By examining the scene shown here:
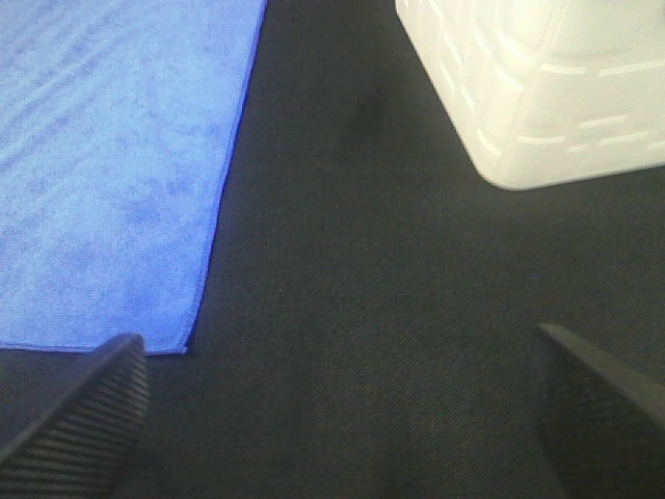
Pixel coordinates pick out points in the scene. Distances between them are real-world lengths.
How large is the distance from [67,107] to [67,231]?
0.142m

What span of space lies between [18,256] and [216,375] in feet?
0.610

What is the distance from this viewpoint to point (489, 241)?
0.405m

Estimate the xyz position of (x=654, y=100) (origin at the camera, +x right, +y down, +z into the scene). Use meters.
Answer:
(0.216, -0.088, 0.353)

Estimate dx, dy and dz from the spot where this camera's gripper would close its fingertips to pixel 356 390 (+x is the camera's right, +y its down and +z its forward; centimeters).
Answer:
(1.6, 7.3, 22.1)

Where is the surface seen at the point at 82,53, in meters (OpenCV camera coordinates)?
(-0.252, -0.179, 0.528)

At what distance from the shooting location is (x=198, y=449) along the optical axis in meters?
0.322

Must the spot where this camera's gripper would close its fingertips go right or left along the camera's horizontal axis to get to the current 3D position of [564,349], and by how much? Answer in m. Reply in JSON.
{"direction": "right", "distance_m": 0.045}

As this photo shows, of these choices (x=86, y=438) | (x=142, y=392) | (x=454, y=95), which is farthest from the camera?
(x=454, y=95)

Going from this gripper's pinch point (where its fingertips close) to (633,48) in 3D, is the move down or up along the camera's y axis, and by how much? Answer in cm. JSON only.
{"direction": "up", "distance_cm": 13.8}

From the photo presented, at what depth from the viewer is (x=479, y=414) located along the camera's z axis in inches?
13.06

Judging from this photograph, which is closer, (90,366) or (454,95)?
(90,366)

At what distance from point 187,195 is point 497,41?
262 mm

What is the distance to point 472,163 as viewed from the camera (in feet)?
1.474

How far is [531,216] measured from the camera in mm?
418

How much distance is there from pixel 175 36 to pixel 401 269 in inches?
13.89

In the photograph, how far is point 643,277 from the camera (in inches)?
15.22

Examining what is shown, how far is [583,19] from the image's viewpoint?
282mm

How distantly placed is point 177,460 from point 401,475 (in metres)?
0.136

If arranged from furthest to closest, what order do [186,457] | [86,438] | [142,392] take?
[186,457], [142,392], [86,438]

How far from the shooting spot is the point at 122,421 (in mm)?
106

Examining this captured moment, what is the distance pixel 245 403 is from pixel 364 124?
26.6cm

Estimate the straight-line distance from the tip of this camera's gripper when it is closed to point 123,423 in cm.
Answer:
4.6

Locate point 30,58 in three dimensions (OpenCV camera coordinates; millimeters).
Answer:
(-300, -172, 522)

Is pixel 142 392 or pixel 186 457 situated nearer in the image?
pixel 142 392

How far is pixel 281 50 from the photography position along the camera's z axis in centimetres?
53.6

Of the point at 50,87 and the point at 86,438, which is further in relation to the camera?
the point at 50,87
